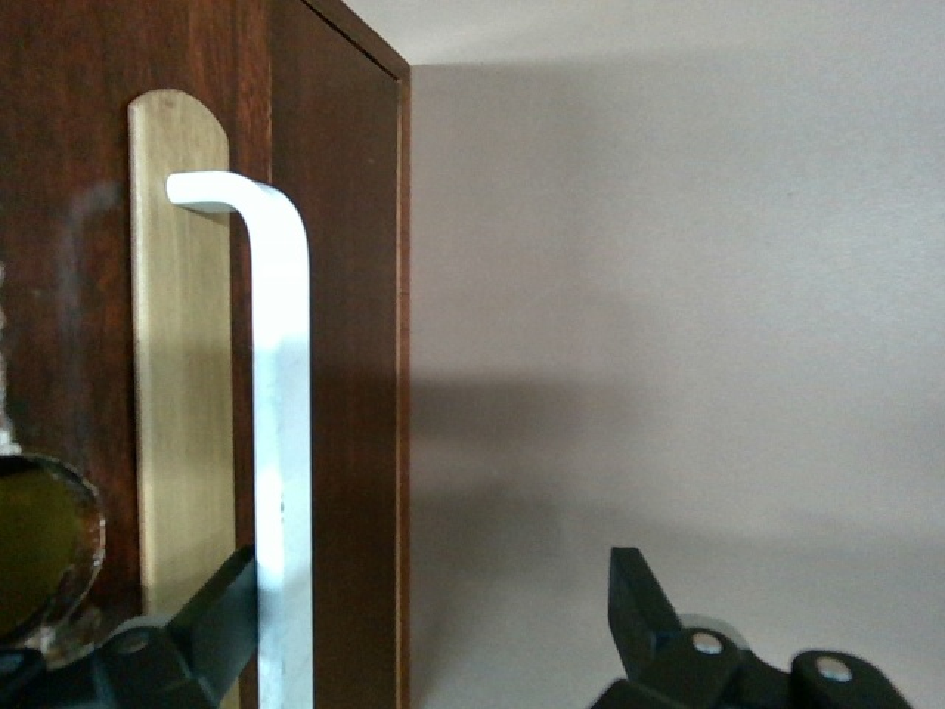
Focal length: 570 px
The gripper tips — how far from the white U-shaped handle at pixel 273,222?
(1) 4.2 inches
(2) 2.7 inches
1
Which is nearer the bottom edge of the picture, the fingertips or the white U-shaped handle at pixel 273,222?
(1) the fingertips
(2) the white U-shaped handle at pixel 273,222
1
